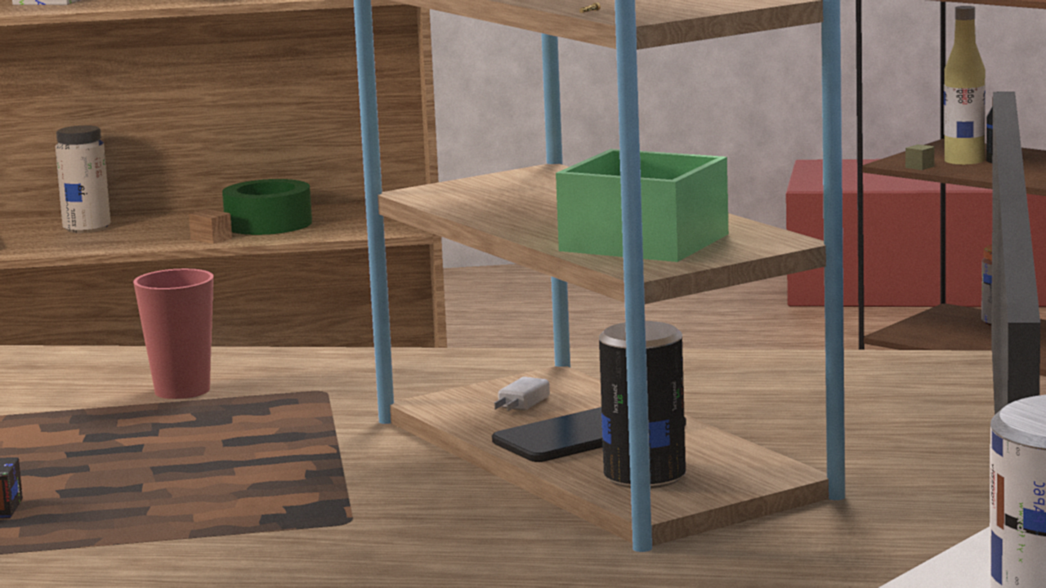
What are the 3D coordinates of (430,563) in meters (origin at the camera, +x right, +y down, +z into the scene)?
(-0.070, 0.204, 1.936)

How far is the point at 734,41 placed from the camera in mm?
5467

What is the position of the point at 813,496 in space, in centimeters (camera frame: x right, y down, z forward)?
(23.0, 16.1, 202.8)

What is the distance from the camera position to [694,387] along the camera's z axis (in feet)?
7.68

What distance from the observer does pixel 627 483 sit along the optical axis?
202.6 centimetres

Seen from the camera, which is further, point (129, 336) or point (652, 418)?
point (129, 336)

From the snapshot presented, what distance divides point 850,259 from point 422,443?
2.96 meters

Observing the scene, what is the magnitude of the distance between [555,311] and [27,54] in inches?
48.52

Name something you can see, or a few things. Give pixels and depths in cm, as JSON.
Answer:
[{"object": "cup", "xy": [177, 330], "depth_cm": 235.1}, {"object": "charger", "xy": [523, 394], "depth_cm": 223.4}]

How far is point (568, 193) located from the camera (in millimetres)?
1984

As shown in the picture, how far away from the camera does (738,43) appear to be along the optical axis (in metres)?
5.47

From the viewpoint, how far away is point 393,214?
7.229 feet

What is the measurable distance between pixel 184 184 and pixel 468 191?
4.057ft

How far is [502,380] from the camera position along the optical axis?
2.33 m

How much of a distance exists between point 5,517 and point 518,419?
0.45m

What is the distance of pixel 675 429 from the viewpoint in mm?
2022

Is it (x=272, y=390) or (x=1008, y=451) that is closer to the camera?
(x=1008, y=451)

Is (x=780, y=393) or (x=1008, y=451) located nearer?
(x=1008, y=451)
